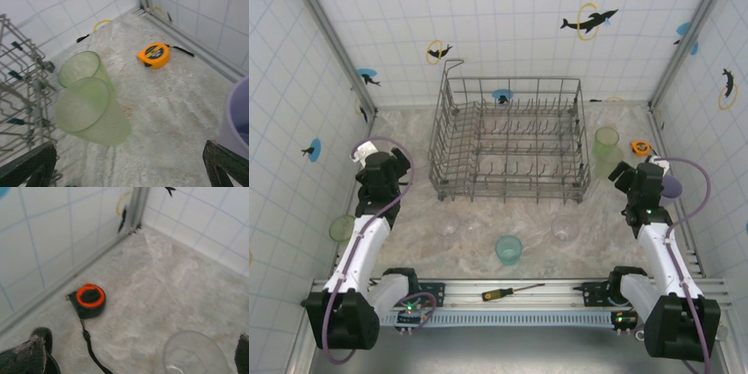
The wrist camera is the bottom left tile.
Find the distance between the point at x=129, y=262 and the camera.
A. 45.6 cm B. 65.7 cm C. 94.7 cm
A

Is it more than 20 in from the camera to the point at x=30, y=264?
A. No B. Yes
A

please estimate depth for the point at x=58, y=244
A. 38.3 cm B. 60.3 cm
A

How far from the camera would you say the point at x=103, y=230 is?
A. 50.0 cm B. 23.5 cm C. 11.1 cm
A

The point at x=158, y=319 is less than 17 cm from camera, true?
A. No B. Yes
A

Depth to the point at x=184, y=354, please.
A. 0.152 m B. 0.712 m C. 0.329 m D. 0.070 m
C

